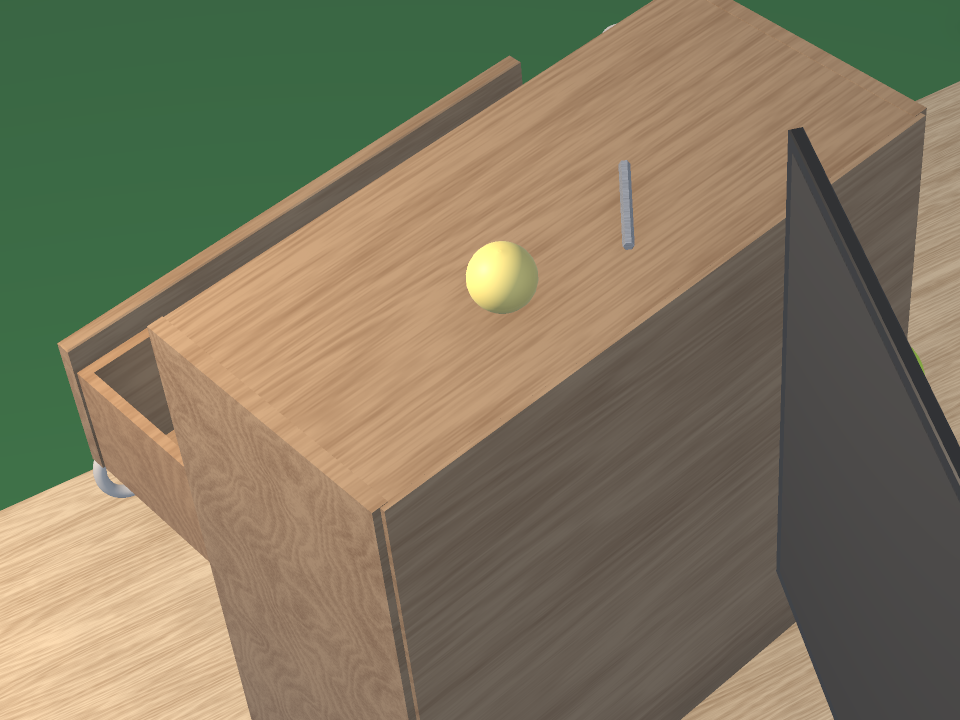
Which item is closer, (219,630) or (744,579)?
(744,579)

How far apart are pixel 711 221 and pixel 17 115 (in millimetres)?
2386

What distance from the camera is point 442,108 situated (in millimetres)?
1574

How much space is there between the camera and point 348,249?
4.166ft

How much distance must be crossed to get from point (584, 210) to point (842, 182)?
5.93 inches

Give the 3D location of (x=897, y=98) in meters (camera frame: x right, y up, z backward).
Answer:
(0.249, 0.156, -1.323)

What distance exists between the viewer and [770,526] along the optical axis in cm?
145.0

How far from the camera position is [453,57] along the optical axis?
348.3cm

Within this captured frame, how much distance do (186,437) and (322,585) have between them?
4.85 inches

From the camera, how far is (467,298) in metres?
1.234

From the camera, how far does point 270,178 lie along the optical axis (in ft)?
10.883

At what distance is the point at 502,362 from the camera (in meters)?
1.198

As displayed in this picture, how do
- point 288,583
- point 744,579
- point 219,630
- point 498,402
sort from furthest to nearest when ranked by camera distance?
point 219,630 → point 744,579 → point 288,583 → point 498,402

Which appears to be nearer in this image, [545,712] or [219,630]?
[545,712]

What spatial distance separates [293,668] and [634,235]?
352mm

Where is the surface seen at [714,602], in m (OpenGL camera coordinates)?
(0.153, -0.158, -1.450)

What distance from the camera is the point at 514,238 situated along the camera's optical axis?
4.151 ft

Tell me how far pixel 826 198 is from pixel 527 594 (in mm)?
311

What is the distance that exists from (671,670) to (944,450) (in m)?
0.506

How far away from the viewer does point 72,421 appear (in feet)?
9.848

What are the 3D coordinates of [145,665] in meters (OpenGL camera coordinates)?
(-0.237, -0.217, -1.574)

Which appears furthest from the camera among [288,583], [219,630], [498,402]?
[219,630]
